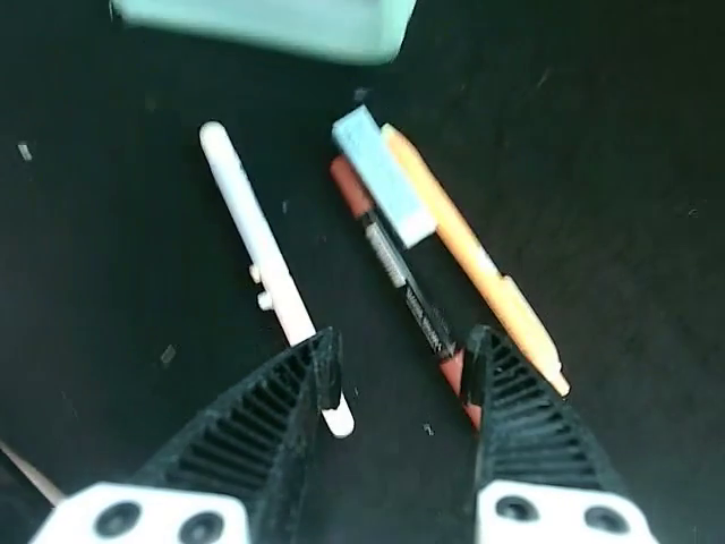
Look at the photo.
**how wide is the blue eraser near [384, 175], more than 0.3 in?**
Yes.

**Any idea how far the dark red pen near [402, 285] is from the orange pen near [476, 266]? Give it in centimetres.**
About 3.7 cm.

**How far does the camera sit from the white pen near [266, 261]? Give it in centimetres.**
About 23.7 cm.

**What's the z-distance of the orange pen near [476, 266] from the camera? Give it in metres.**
About 0.248 m.

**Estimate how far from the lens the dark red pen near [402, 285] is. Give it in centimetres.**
About 24.8 cm.

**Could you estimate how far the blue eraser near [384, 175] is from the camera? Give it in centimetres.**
About 23.7 cm.

